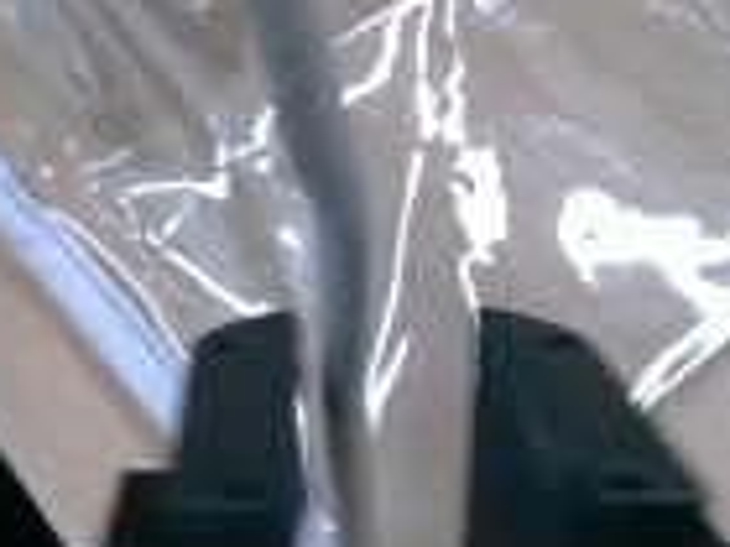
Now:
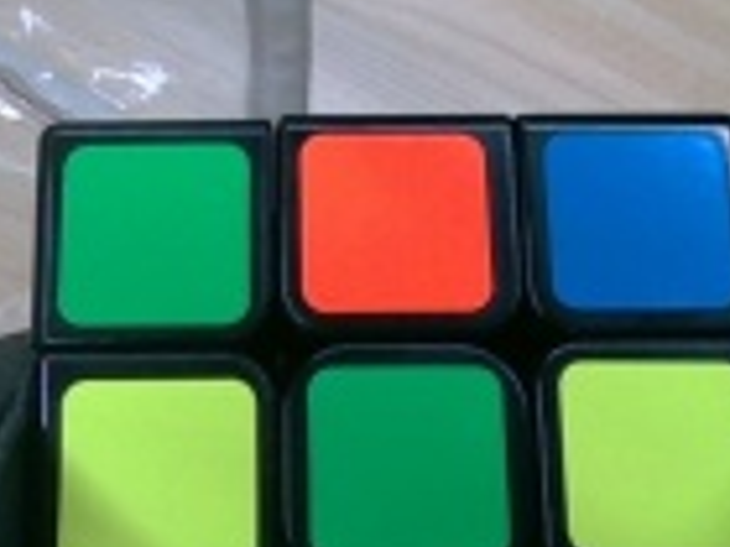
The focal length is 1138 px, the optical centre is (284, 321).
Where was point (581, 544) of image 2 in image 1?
out of view
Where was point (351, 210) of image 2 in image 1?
out of view
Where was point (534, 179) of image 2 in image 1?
moved
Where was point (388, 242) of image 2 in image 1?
out of view
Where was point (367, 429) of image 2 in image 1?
out of view
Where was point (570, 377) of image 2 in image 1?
out of view
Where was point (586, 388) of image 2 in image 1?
out of view
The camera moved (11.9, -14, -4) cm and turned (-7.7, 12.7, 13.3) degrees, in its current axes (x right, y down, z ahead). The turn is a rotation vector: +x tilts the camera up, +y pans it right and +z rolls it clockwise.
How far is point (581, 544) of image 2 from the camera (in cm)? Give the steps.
Same point in image 1: out of view, so can't triangulate
Depth by eye ≈ 8.4 cm
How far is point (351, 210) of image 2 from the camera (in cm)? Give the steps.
Same point in image 1: out of view, so can't triangulate
Depth by eye ≈ 9.2 cm
